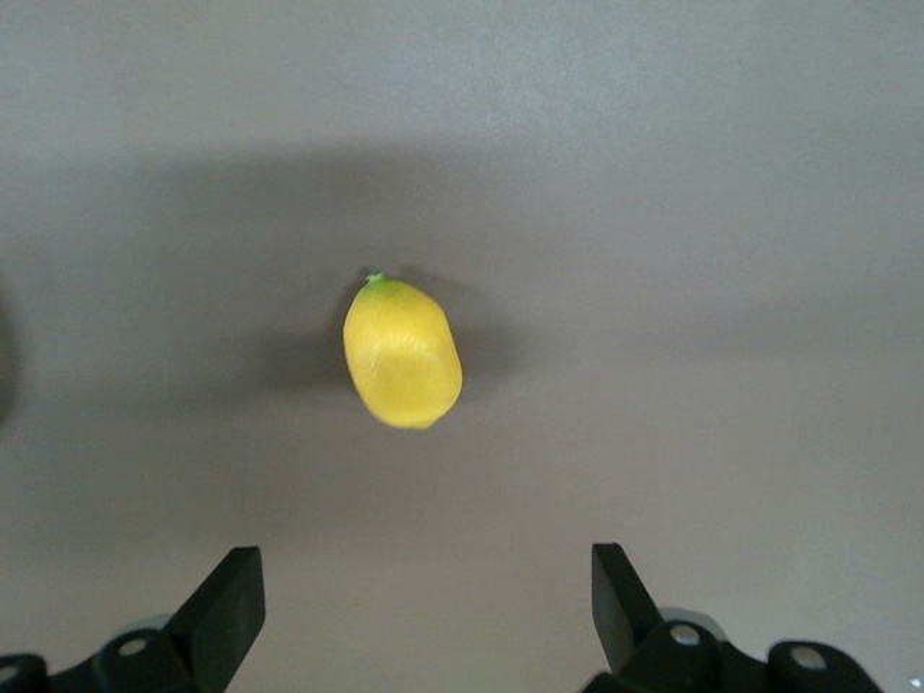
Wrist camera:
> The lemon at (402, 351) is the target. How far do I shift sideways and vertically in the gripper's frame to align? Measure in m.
left: 0.021 meters, then up: 0.043 meters
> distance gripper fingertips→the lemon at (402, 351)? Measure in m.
approx. 0.145 meters
